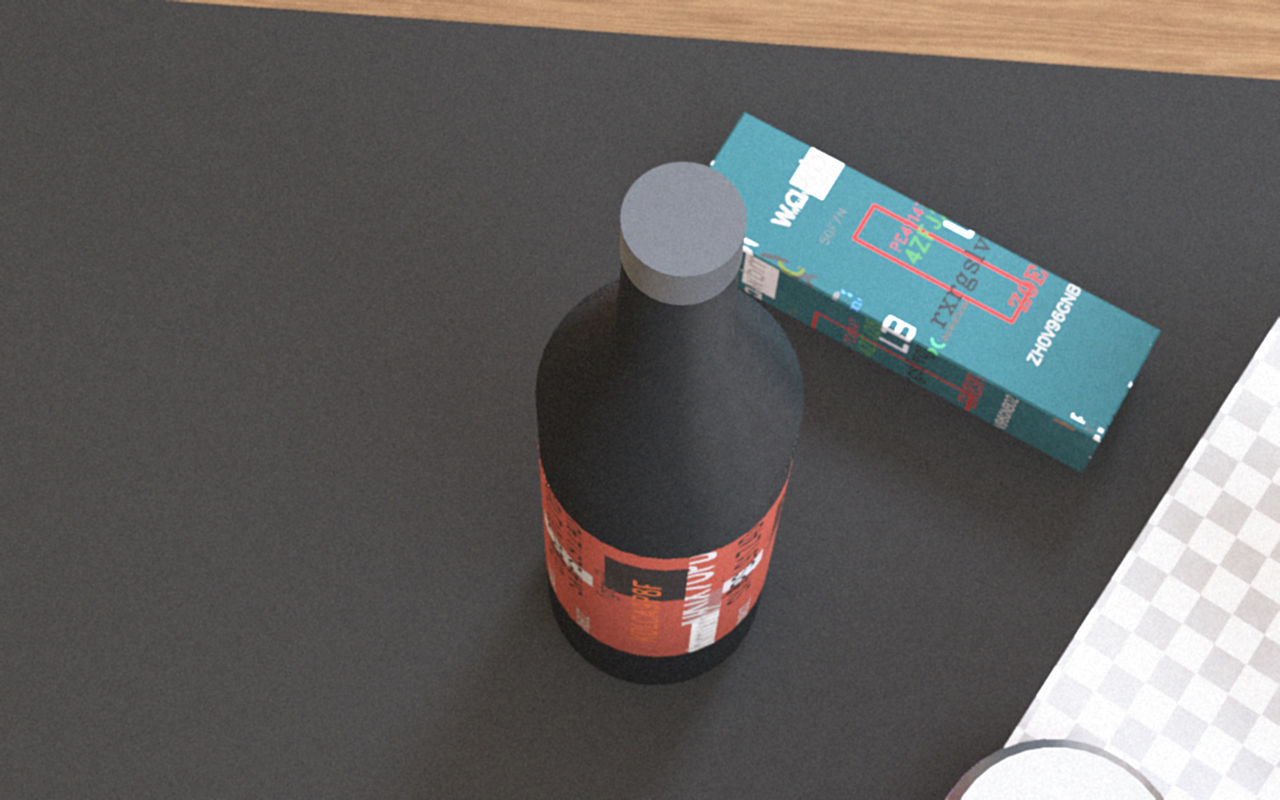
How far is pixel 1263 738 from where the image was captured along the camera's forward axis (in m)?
0.824

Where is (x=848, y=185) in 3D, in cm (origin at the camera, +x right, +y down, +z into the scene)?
(7.6, -7.8, 86.1)

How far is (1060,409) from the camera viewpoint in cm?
83.1

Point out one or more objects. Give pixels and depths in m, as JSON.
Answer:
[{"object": "box", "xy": [930, 296], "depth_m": 0.845}]

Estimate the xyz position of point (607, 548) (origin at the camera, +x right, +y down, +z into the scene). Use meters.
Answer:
(-0.010, 0.043, 0.691)

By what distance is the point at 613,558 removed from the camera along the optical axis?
27.47 inches

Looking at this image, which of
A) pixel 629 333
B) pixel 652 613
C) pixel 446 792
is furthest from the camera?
pixel 446 792

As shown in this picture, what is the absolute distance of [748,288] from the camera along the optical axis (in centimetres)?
87.7

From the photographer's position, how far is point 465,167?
2.948 feet

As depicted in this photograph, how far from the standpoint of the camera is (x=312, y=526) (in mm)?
846

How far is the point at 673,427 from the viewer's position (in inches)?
24.69

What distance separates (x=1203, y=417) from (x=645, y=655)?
0.233 meters

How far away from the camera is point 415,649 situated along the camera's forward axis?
2.726ft

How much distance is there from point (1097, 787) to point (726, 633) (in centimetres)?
13.3

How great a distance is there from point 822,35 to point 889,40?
0.052 metres

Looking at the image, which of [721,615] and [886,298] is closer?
[721,615]

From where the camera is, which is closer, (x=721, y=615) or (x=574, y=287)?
(x=721, y=615)

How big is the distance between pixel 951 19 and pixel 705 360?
4.203 feet
